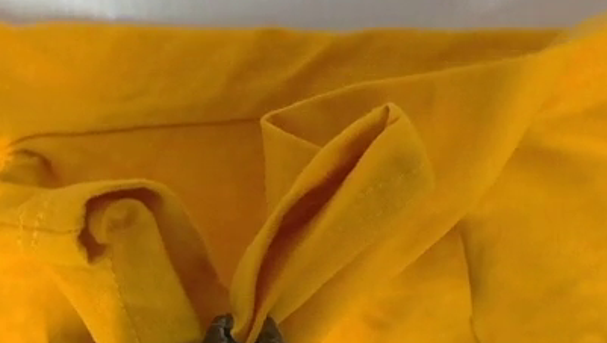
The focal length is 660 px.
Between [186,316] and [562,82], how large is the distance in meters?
0.12

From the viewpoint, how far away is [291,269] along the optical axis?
13.7 centimetres

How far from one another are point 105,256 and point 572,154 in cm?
13.9

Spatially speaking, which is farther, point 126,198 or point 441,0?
point 441,0

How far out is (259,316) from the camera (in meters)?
0.13

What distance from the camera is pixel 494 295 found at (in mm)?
211

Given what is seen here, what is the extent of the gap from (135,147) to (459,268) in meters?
0.11

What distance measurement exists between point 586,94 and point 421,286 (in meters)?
0.07

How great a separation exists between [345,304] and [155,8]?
0.346ft

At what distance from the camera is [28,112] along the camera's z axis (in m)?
0.21

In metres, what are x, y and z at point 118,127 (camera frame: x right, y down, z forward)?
(-0.060, -0.014, 0.209)

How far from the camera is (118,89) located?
0.20 metres

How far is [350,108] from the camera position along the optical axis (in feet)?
0.63

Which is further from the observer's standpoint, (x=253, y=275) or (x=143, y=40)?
(x=143, y=40)

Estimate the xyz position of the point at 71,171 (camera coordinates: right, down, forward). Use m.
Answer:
(-0.076, 0.000, 0.211)

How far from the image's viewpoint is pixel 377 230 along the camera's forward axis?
142 mm

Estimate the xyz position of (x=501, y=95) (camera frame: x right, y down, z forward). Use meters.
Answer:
(0.053, -0.020, 0.186)

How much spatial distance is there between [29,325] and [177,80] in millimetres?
107

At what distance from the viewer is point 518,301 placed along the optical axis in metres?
0.21

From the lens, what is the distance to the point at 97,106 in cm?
20.7

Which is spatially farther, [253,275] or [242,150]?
[242,150]
